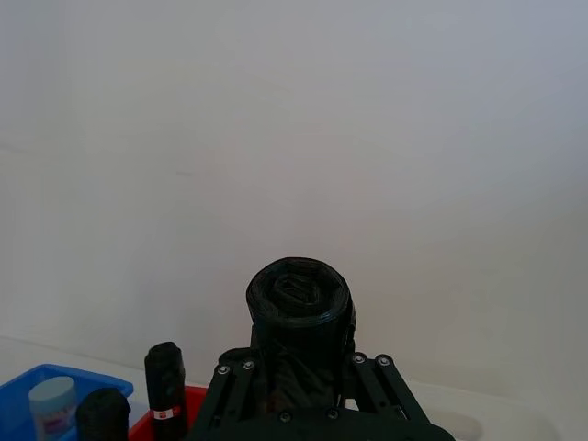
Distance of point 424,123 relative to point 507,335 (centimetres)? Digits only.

26.8

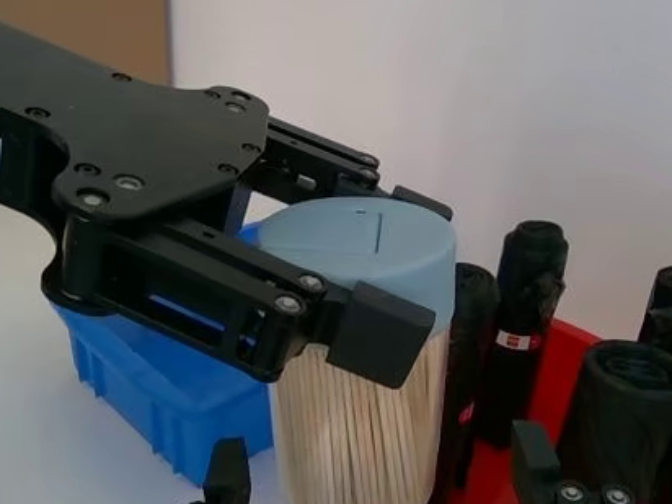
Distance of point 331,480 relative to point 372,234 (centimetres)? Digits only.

6.3

